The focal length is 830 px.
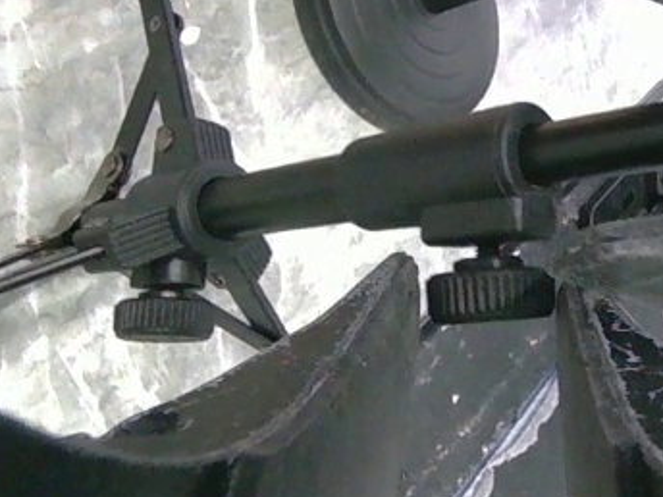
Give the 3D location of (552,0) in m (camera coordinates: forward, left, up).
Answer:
(0.432, -0.119, 0.135)

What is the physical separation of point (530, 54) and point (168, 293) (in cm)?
27.5

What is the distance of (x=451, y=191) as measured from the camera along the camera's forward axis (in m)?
0.136

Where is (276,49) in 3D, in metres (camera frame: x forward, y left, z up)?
(0.303, 0.018, 0.071)

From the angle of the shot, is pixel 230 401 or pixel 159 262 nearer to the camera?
pixel 230 401

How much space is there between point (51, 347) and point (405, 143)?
0.140 metres

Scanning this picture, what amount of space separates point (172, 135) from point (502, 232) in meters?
0.114

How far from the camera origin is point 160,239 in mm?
198

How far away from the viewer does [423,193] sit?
140 mm

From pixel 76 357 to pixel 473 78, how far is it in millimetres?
191

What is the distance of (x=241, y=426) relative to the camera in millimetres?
80

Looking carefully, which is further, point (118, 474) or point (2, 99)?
point (2, 99)

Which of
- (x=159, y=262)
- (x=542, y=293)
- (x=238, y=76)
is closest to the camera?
(x=542, y=293)

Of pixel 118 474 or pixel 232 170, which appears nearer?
pixel 118 474

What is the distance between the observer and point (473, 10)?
1.157 ft

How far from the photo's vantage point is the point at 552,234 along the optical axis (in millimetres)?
129

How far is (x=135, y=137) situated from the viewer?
9.87 inches

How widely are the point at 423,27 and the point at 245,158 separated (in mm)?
93

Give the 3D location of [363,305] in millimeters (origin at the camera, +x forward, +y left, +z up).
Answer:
(117, -5, -8)

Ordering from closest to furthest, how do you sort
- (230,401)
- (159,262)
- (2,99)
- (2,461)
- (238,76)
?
1. (2,461)
2. (230,401)
3. (159,262)
4. (2,99)
5. (238,76)

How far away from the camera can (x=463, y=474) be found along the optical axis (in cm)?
34.9

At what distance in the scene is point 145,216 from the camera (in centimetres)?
19.9

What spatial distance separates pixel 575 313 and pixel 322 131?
0.214 metres
